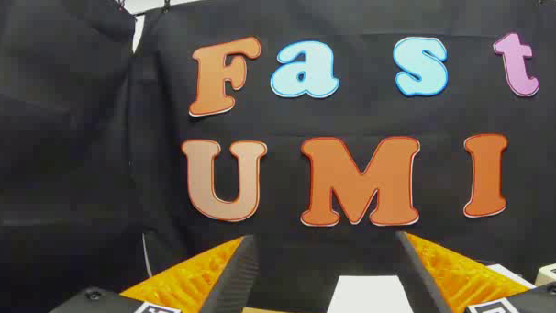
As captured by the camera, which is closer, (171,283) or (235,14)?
(171,283)

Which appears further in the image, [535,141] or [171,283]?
[535,141]

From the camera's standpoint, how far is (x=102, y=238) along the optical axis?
844 millimetres

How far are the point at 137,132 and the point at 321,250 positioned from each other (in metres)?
0.811

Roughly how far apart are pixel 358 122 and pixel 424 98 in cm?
23.4

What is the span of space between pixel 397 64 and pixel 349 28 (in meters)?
0.237

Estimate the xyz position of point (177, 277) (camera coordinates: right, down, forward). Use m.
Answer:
(-0.046, 0.063, 0.117)

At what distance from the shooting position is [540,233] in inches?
24.08

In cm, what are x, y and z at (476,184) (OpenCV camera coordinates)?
(59.7, 12.4, 75.0)

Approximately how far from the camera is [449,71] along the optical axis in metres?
0.811

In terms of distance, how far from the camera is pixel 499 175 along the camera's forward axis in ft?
2.361

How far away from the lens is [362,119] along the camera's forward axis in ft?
2.855

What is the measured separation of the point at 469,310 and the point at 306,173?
82.8cm

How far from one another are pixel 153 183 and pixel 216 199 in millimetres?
280

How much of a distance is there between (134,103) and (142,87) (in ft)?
0.267

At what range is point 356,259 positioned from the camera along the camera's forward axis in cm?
84.6

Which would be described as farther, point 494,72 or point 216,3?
point 216,3

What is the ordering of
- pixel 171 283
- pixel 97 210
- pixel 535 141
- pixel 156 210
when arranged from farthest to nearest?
pixel 156 210
pixel 97 210
pixel 535 141
pixel 171 283

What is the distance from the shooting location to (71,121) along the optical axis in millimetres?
796

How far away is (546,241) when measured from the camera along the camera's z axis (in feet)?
1.948

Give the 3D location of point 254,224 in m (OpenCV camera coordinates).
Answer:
(-0.080, 0.253, 0.939)

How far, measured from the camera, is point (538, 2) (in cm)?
70.9

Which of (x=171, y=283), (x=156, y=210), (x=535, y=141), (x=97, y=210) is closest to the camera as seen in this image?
(x=171, y=283)
